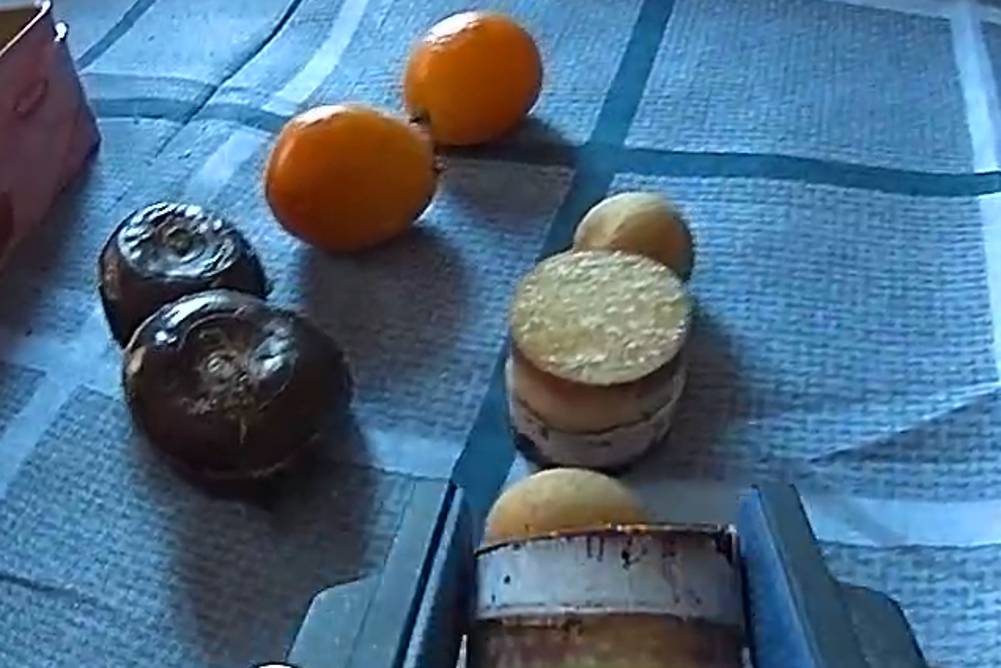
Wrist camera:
### What's the spatial distance between the small yellow fruit at pixel (x=633, y=221) and the orange at pixel (x=353, y=172), in mm?
69 mm

### need width of the orange at pixel (x=353, y=172)
Report lengths in mm.
40 mm

